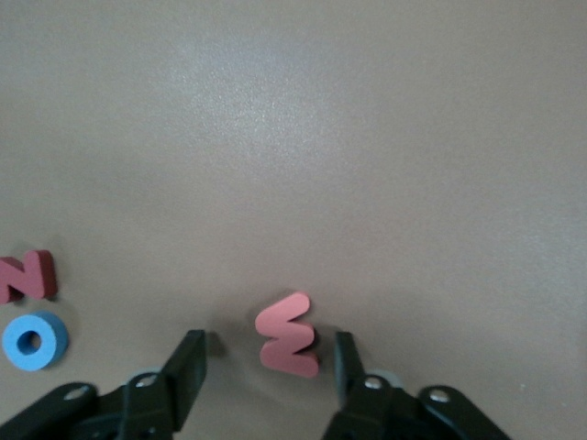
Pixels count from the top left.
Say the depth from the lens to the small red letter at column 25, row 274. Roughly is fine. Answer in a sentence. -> The distance from the camera to the small red letter at column 25, row 274 is 16 centimeters.
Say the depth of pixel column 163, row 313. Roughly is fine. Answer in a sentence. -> The distance from the camera to pixel column 163, row 313 is 16 centimeters.
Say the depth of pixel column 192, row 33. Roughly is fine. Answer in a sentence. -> The distance from the camera to pixel column 192, row 33 is 16 centimeters.
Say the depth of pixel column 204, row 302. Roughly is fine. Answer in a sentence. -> The distance from the camera to pixel column 204, row 302 is 16 centimeters.
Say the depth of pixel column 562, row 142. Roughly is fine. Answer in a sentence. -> The distance from the camera to pixel column 562, row 142 is 15 centimeters.
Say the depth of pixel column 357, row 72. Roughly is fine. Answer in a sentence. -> The distance from the camera to pixel column 357, row 72 is 16 centimeters.
